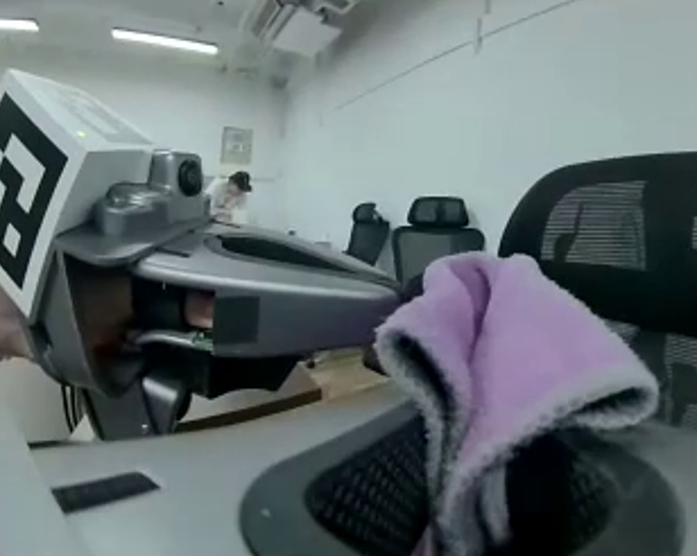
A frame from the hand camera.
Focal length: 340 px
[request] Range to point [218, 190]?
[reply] 3.590 m.
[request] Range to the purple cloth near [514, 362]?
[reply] 0.080 m.
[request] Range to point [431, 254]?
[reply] 1.867 m.
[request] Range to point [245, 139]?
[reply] 5.205 m.
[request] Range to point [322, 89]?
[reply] 3.797 m.
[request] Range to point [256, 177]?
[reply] 5.400 m.
